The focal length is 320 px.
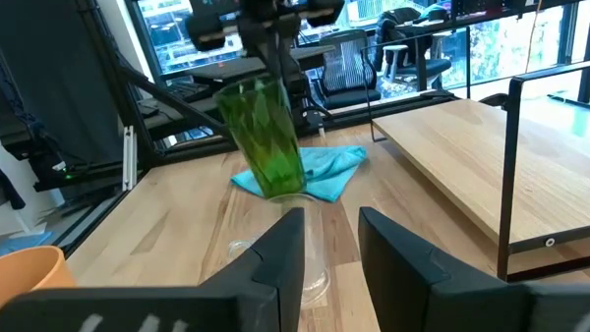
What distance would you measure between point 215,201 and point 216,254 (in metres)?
0.152

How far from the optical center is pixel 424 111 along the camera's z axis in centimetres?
61.2

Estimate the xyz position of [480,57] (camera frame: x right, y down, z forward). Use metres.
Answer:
(2.064, -1.211, 3.468)

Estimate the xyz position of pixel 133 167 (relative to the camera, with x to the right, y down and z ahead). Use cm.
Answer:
(-35.3, 0.3, 70.9)

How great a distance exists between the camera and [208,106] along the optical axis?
1071mm

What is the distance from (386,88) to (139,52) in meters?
2.659

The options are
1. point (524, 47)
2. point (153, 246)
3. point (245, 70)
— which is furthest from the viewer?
point (524, 47)

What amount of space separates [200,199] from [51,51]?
309.9 cm

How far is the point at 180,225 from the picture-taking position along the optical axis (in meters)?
0.496

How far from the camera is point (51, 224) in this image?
2.737 m

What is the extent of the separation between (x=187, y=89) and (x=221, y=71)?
6.41 inches

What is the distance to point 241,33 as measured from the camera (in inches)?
15.14

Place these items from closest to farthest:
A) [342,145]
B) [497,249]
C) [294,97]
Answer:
[497,249] → [342,145] → [294,97]

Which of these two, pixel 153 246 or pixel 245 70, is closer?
pixel 153 246

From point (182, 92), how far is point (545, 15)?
3.973 m

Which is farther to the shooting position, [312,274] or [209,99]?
[209,99]

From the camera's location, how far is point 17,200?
2.534 meters

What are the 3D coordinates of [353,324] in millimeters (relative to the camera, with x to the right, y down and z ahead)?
(51, 138, 276)

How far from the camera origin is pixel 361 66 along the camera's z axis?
341.8 cm

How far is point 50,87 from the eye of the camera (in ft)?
8.891

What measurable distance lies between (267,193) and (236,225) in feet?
0.230

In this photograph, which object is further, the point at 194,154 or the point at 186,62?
the point at 186,62

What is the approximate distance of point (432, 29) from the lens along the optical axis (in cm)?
230.2
